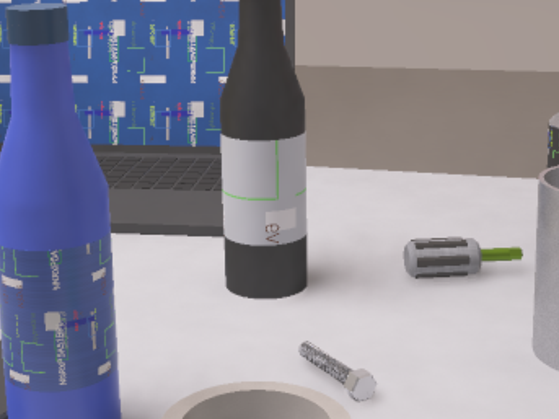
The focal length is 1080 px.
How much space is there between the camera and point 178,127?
43.94 inches

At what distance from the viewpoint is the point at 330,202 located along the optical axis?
986 mm

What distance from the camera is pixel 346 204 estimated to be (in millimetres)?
981

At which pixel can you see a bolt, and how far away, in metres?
[351, 380], 0.618 metres

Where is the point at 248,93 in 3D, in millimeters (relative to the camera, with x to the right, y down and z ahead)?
(-21, -79, 728)

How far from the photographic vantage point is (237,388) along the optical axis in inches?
22.99

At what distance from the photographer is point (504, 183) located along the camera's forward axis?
1.038 m

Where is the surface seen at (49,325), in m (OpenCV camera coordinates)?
(-0.114, 0.057, 0.536)

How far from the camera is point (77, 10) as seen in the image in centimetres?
111.5

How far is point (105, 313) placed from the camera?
0.553 meters

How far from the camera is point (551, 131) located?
31.65 inches
